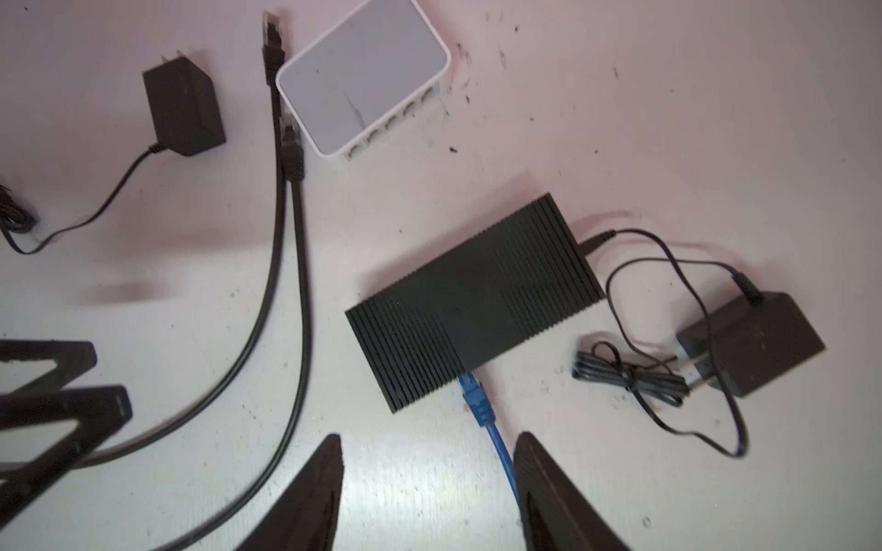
Compare the white switch @ column 363, row 80 and the blue plug: which one is closer to the gripper's fingertips? -> the blue plug
With respect to the black ribbed switch @ column 472, row 300, does the white switch @ column 363, row 80 appear down or up in the frame? -> up
Relative to the black ribbed switch @ column 472, row 300, is the gripper on the left side? (yes/no) -> yes
